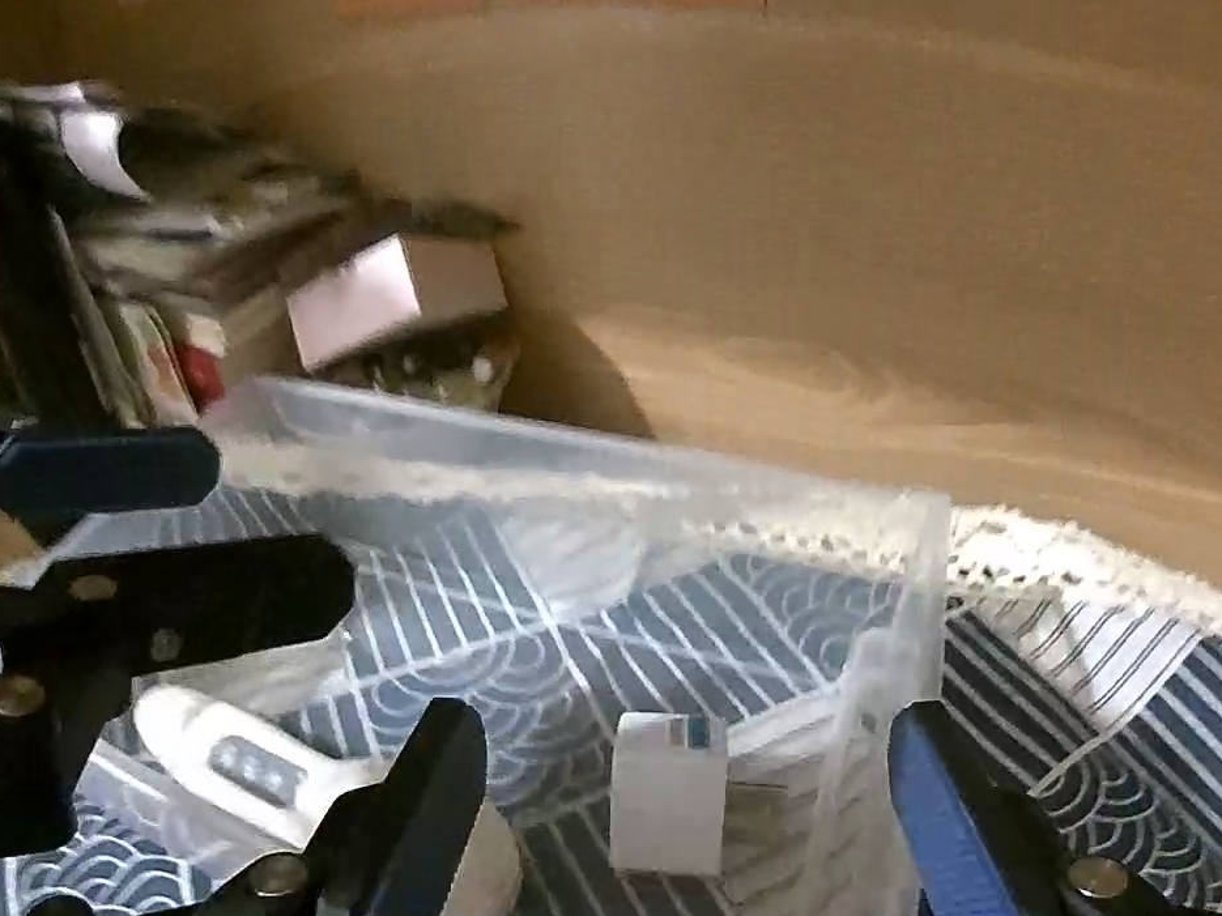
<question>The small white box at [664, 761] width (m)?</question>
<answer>0.030 meters.</answer>
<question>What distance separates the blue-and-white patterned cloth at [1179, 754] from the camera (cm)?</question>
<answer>23.7 centimeters.</answer>
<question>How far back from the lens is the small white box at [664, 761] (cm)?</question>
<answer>19.7 centimeters.</answer>
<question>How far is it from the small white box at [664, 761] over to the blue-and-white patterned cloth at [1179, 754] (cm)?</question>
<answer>18.5 centimeters.</answer>
